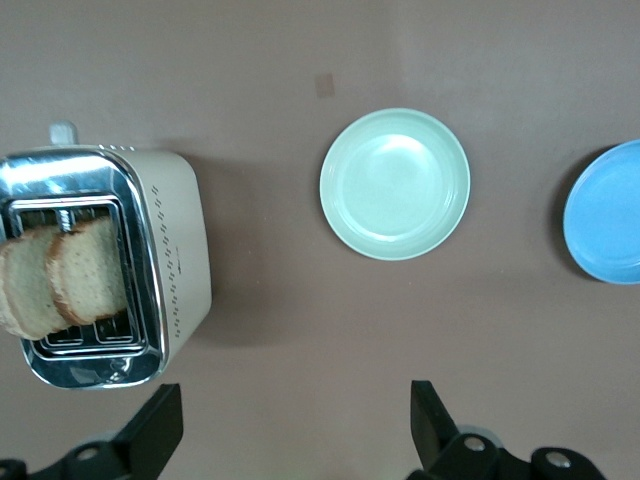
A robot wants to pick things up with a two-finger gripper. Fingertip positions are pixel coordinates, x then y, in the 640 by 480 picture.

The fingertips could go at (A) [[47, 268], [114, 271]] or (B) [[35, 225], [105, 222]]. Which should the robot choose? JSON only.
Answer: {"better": "A", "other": "slips"}

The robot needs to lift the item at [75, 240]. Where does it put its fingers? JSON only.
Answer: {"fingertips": [[41, 242], [111, 242]]}

